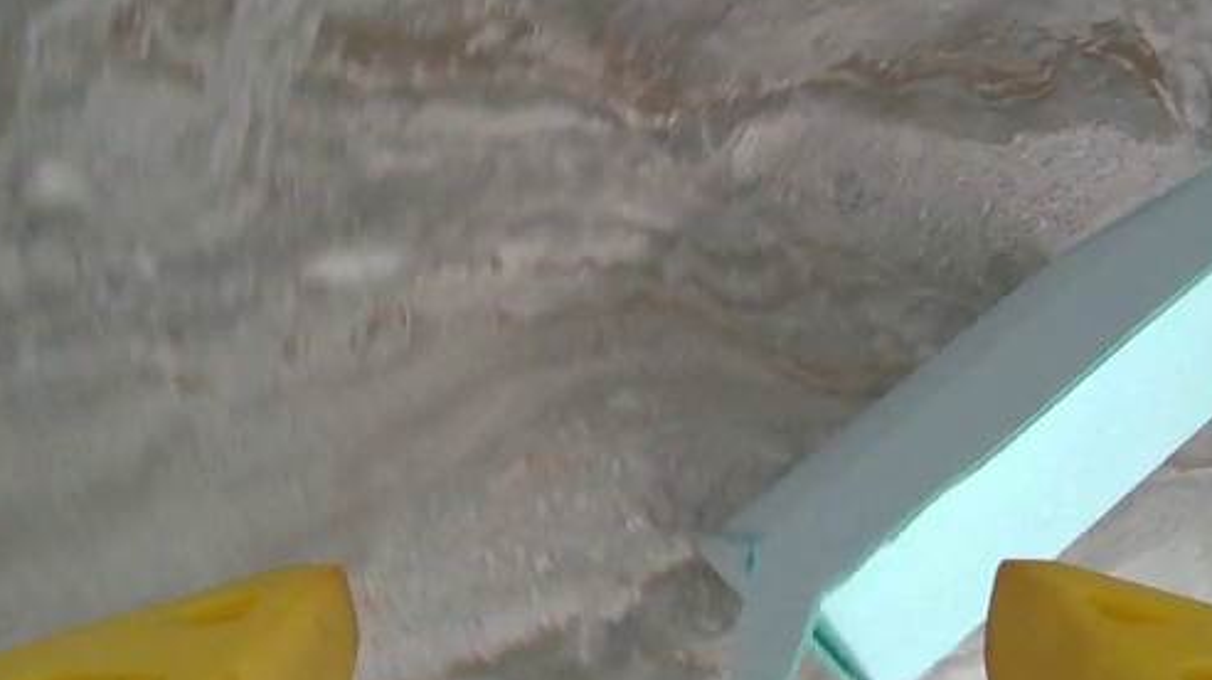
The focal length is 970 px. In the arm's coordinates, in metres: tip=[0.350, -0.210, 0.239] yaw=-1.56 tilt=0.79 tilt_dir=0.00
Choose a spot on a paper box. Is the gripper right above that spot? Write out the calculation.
Paper box: at (1087, 466)
Where the gripper would land: (660, 609)
Error right in the picture ≈ 0.094 m
Error up in the picture ≈ 0.030 m
Picture right, in the arm's axes = (cos(yaw), sin(yaw)) = (cos(-1.56), sin(-1.56)) = (0.011, -1.000)
Picture up, in the arm's axes = (-sin(yaw), cos(yaw)) = (1.000, 0.011)
Move = error right × picture right + error up × picture up = 0.094 × (0.011, -1.000) + 0.030 × (1.000, 0.011) = (0.031, -0.094) m
Target = tip + move = (0.350, -0.210) + (0.031, -0.094) = (0.381, -0.304) m
Length of the move = √(0.031² + (-0.094)²) = 0.099 m
Lined up (within 0.02 m)? 0.099 ≥ 0.02, so no
